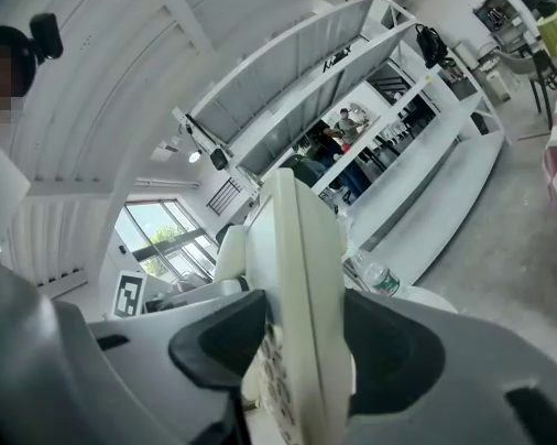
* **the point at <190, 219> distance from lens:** 677.2 cm
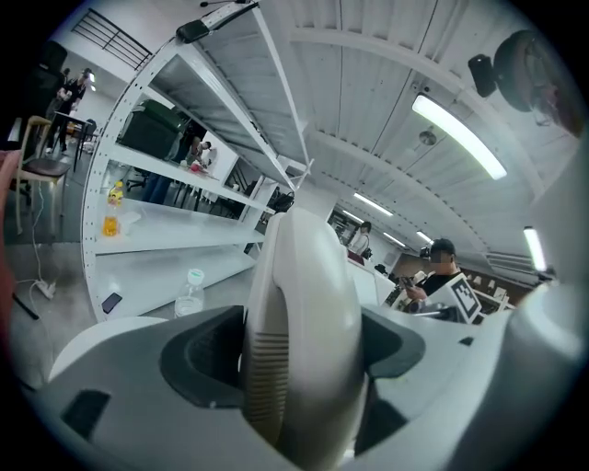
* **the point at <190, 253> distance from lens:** 131.5 cm
